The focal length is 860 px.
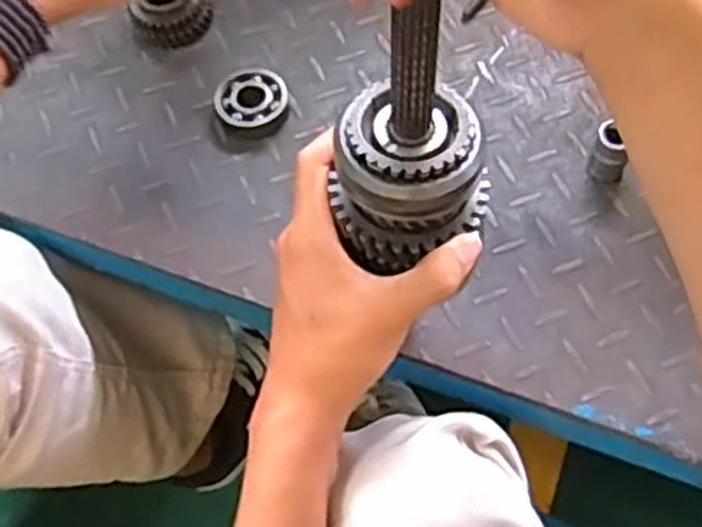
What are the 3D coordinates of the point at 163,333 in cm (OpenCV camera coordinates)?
(-15.4, 5.7, 72.6)

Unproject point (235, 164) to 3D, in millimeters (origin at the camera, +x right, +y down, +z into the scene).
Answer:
(-80, -69, 605)

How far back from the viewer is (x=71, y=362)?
0.576 m

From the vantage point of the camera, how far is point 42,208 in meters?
0.590

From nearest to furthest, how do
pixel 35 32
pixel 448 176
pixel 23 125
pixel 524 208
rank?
1. pixel 448 176
2. pixel 35 32
3. pixel 524 208
4. pixel 23 125

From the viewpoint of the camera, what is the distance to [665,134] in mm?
296

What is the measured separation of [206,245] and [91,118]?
0.454ft

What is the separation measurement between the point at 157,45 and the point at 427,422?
37.6 cm

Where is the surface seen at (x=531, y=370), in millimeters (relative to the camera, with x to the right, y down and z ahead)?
(110, 65, 518)

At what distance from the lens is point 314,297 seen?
0.420 m

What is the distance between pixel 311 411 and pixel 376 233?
8.9 centimetres

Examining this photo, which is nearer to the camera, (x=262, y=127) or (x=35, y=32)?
(x=35, y=32)

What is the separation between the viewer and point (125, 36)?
661 mm

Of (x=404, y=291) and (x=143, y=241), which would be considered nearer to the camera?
(x=404, y=291)

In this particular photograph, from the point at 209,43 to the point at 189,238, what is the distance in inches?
6.75

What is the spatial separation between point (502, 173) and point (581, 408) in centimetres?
17.0

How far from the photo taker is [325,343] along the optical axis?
0.412 m

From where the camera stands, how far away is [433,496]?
413 mm

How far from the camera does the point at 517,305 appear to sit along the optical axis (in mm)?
535

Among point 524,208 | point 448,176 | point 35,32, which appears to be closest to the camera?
point 448,176

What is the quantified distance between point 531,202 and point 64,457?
360mm

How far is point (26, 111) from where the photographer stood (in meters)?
0.631
